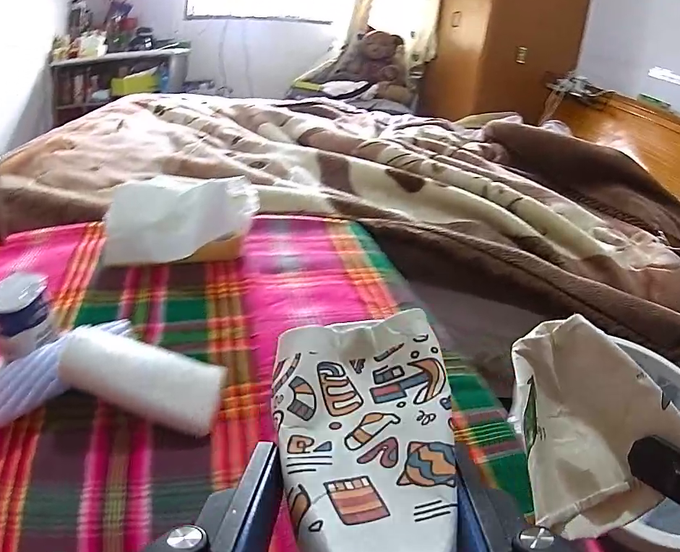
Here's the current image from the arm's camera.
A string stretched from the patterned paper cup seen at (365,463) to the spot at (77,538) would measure 6.8 inches.
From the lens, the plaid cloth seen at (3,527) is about 6.1 inches away.
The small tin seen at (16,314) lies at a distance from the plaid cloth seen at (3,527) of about 5.1 inches.
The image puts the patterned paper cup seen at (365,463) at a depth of 3.9 inches.
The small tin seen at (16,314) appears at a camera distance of 8.9 inches.
